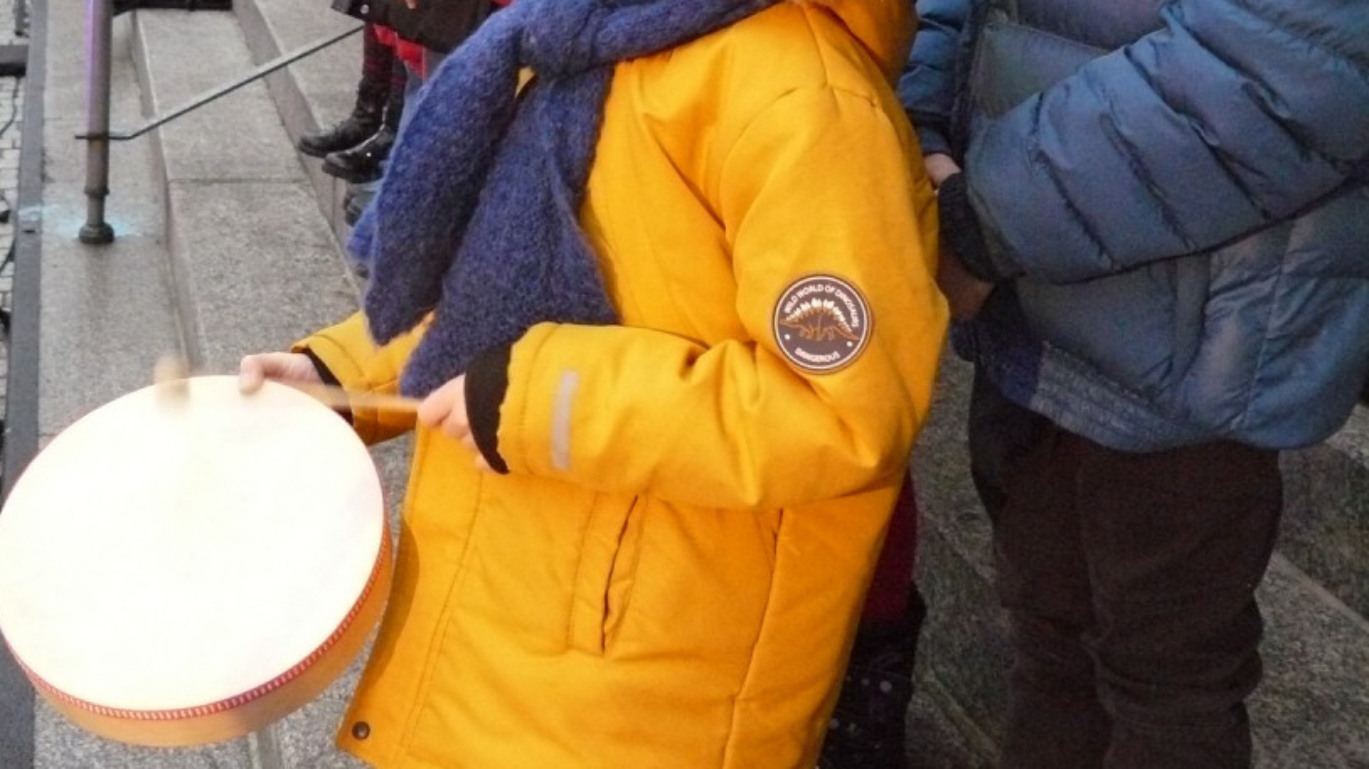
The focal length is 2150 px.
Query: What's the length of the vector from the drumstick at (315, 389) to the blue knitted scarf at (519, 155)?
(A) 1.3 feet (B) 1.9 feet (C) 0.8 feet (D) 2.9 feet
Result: (C)
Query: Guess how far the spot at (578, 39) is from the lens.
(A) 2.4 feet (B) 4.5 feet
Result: (B)
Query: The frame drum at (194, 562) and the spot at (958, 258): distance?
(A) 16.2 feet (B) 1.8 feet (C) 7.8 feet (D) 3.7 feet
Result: (B)
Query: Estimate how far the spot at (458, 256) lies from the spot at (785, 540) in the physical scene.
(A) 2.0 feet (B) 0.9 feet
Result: (B)
